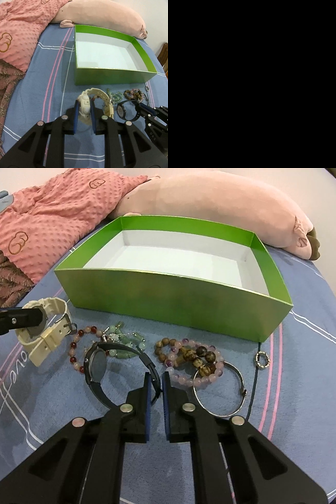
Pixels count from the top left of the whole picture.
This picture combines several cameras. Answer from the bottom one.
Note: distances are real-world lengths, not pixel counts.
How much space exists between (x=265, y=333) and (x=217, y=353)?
68 mm

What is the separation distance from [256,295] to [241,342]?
0.072 metres

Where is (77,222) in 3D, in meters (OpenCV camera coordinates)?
(-0.250, -0.325, 0.309)

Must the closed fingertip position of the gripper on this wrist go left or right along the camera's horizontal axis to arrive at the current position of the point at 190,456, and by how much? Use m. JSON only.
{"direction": "right", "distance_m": 0.029}

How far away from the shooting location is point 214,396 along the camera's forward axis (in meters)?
0.146

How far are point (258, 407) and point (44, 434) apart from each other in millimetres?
236

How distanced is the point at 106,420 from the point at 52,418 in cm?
12.4

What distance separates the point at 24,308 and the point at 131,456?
0.169 m

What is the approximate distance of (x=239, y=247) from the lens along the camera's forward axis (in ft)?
0.843

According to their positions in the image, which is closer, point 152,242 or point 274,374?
point 274,374

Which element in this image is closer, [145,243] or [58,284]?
[58,284]

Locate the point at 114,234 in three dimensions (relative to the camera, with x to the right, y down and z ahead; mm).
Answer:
(-102, -200, 255)

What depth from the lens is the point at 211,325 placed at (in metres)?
0.176

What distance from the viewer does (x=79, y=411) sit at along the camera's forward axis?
131 millimetres

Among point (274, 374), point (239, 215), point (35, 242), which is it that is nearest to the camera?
point (274, 374)

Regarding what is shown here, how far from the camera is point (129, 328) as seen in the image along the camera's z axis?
18.8 cm

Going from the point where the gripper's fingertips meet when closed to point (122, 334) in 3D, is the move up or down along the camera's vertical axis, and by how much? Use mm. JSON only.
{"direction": "up", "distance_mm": 38}

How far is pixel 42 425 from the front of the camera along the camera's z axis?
0.115 m

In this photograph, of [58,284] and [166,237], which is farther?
[166,237]

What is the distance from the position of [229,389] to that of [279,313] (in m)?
0.093

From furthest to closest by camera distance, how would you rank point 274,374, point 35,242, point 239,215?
1. point 239,215
2. point 35,242
3. point 274,374

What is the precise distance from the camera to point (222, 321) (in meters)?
0.166

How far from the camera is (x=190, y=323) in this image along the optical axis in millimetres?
181

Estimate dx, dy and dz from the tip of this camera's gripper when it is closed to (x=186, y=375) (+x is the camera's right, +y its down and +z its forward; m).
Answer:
(0.026, 0.003, 0.029)

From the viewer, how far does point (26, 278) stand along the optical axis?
22.4 cm

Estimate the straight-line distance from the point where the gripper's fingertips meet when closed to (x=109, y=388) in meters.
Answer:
0.057

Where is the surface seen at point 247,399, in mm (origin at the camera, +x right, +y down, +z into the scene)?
(85, 67, 143)
